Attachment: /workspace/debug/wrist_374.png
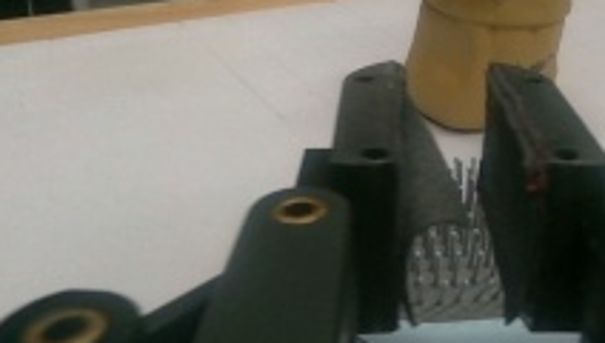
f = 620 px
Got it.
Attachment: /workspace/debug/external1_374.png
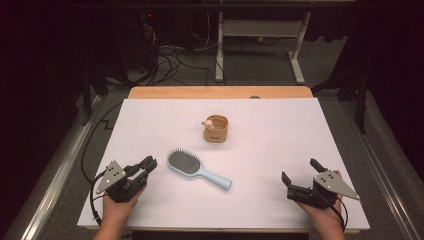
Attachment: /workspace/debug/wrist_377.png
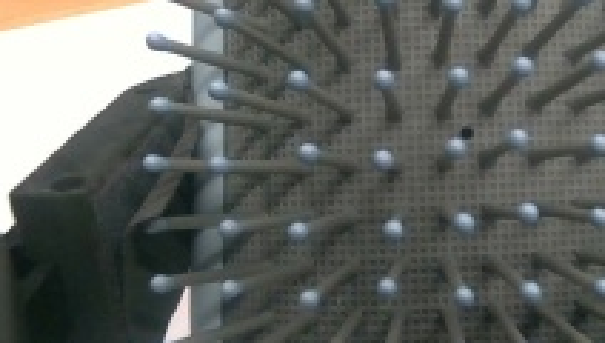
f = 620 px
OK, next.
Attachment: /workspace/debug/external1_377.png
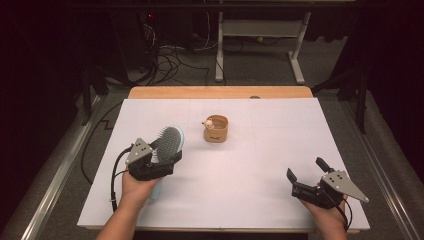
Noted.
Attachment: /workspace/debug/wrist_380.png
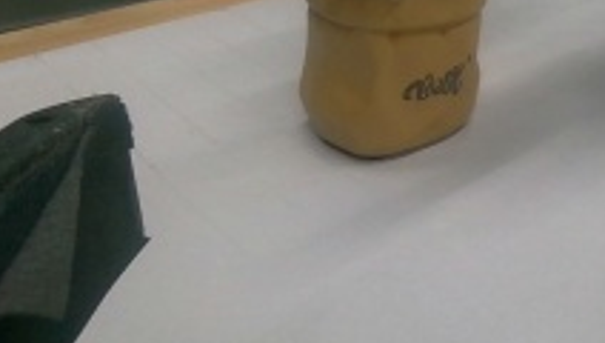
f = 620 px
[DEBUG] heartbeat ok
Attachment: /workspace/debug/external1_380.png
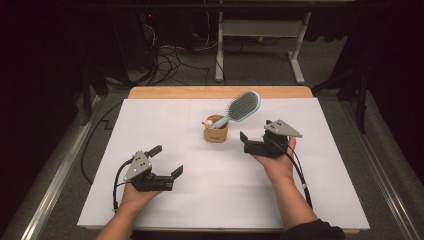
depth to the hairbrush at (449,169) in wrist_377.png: 3 inches
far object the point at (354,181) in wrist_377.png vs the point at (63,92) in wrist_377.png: the point at (63,92) in wrist_377.png
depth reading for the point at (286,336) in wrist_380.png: 8 inches
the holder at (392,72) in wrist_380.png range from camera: 10 inches
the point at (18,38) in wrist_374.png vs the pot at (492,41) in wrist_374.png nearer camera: the pot at (492,41) in wrist_374.png
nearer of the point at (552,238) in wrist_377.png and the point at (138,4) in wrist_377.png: the point at (552,238) in wrist_377.png
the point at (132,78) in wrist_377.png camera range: 13 inches
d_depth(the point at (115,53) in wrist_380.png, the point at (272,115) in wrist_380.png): 3 inches
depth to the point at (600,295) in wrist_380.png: 8 inches
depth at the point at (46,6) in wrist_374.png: 64 inches
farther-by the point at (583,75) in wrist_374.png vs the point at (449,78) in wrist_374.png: 3 inches
